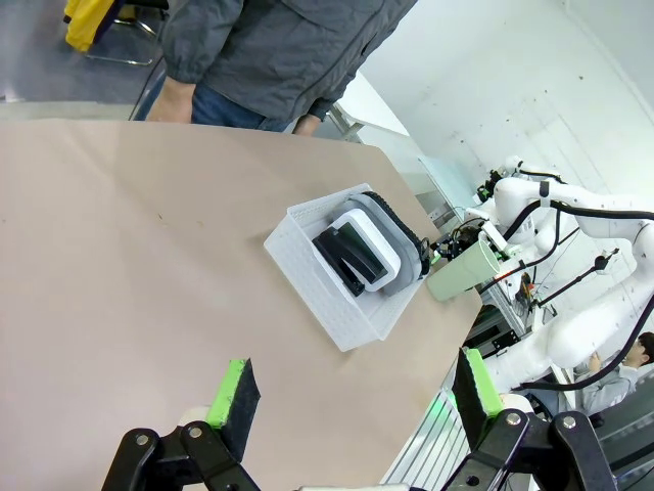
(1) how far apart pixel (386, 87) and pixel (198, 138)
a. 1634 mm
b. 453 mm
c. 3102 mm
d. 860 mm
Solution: c.
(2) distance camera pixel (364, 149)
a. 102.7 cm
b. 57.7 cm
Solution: a.
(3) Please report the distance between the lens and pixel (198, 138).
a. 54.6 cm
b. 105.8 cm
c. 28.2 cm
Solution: a.
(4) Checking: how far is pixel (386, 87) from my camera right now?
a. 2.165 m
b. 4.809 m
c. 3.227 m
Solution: c.
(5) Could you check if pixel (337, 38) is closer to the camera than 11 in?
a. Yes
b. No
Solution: b.
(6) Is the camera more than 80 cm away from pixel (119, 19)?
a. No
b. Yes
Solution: b.
